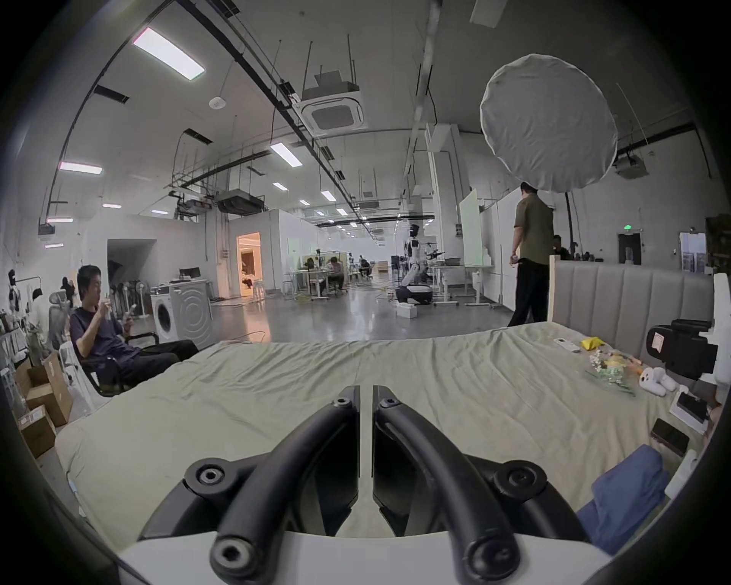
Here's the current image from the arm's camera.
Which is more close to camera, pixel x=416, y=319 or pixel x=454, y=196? Pixel x=416, y=319.
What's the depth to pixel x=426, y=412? Approx. 48cm.
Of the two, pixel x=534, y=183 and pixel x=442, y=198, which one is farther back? Pixel x=442, y=198.
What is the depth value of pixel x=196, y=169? Approx. 439cm.
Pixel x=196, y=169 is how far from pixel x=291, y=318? Approx. 551cm.
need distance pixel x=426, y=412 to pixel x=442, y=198 Approx. 582cm.
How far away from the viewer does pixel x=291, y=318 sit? Approx. 383cm.
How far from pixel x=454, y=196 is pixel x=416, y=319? Approx. 400cm.
